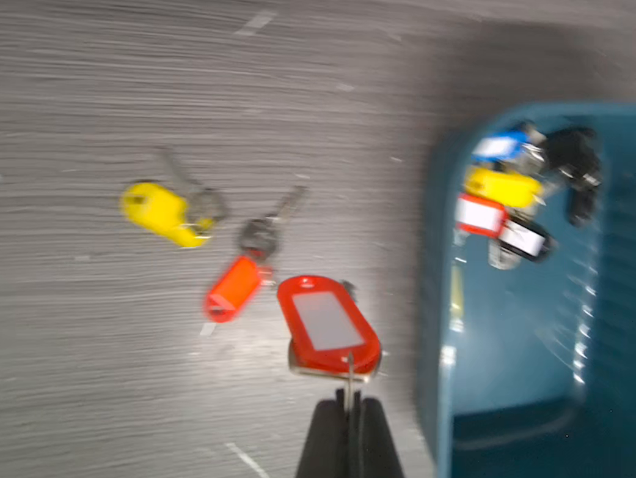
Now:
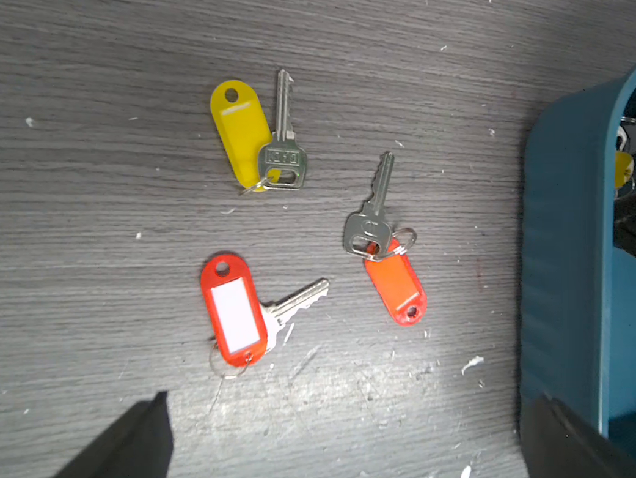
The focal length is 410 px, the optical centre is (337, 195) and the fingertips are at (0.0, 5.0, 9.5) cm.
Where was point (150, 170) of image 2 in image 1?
[86, 209]
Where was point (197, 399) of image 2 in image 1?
[137, 375]
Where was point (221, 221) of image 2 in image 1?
[147, 245]
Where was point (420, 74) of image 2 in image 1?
[322, 113]
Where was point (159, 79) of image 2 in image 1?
[88, 138]
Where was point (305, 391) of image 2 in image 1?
[225, 372]
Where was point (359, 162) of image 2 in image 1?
[264, 194]
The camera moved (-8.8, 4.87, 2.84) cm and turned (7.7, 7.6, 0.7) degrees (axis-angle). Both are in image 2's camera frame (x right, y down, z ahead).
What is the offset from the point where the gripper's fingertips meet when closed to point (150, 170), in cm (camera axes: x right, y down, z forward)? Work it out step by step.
Same point in image 1: (86, 209)
Lens distortion: small
With the camera's turn undone = (86, 209) rotated by (-7.7, -7.6, -0.7) degrees = (0, 273)
Shift in x = 0 - 150 = -150 px
Pixels from centre = 0 - 337 = -337 px
Depth = (focal length * move right - pixels from centre * move ahead) / shift = (410 * (-8.8) - (-337) * 2.84) / (-150) = (-3608 - (-957.08)) / (-150) = -2650.92 / (-150) = 17.7 cm
Right of the camera = (x - centre x) * depth / focal length = (150 - 337) * 17.7 / 410 = -8.1 cm
Down from the camera = (y - centre y) * depth / focal length = (170 - 195) * 17.7 / 410 = -1.1 cm
From the fingertips = (right, down, depth) - fingertips = (-8.1, -1.1, 17.7) - (0.0, 5.0, 9.5) = (-8.1, -6.1, 8.2) cm
Between the fingers? no
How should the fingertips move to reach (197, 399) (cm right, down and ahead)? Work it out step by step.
Same point in image 1: (137, 375)
Lens distortion: small
With the camera's turn undone = (137, 375) rotated by (-7.7, -7.6, -0.7) degrees = (48, 467)
Shift in x = 48 - 197 = -149 px
Pixels from centre = 48 - 337 = -289 px
Depth = (focal length * move right - pixels from centre * move ahead) / shift = (410 * (-8.8) - (-289) * 2.84) / (-149) = (-3608 - (-820.76)) / (-149) = -2787.24 / (-149) = 18.7 cm
Right of the camera: about -6.4 cm
Down from the camera: about 8.7 cm
From the fingertips = (right, down, depth) - fingertips = (-6.4, 8.7, 18.7) - (0.0, 5.0, 9.5) = (-6.4, 3.7, 9.2) cm
Between the fingers? no
